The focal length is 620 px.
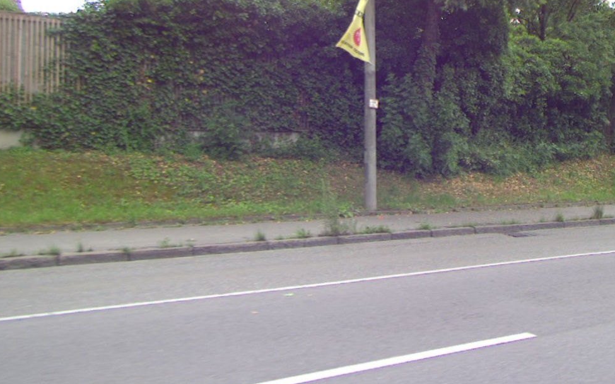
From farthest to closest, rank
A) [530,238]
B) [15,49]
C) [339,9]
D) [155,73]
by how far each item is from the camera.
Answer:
1. [339,9]
2. [155,73]
3. [15,49]
4. [530,238]

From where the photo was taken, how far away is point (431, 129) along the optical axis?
17183 mm

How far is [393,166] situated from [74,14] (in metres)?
8.76

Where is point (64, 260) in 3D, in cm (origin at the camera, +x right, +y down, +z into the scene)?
(-334, 90, 901)

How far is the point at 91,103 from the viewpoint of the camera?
1476 centimetres

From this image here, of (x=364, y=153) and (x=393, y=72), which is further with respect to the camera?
(x=393, y=72)

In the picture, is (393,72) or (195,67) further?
(393,72)

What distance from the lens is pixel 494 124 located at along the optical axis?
20.0 metres

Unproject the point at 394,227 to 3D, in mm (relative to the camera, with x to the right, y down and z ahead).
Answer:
(1642, 648, 11605)

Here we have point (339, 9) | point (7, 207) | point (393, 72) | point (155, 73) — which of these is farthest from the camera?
point (393, 72)

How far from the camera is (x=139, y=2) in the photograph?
15.0m

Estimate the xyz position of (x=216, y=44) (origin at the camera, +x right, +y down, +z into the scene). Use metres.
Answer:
(-2.29, -3.62, 15.87)

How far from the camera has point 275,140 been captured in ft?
55.6

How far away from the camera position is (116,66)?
14902 millimetres

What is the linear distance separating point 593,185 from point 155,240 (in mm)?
14798

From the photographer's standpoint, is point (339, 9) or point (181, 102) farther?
point (339, 9)

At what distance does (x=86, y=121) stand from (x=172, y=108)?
6.66 feet

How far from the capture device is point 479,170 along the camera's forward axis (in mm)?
18261

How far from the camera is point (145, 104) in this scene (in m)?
15.3

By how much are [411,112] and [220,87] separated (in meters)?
5.15

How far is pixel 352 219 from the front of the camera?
12632 millimetres

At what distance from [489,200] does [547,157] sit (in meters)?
5.98

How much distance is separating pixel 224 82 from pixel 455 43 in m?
6.75
